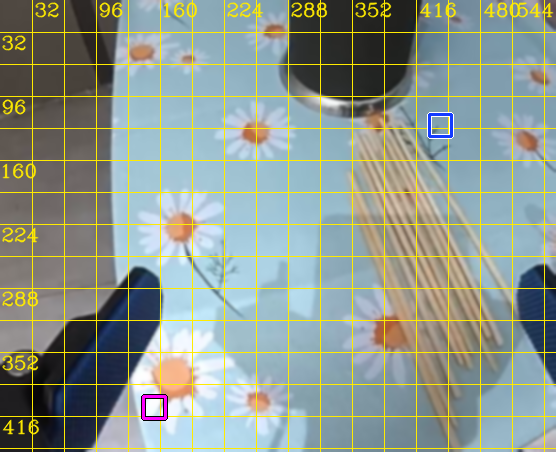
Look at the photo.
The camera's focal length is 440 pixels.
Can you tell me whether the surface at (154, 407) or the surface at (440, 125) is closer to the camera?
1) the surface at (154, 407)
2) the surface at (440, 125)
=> 1
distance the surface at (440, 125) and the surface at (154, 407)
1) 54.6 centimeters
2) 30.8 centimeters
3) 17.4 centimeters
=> 2
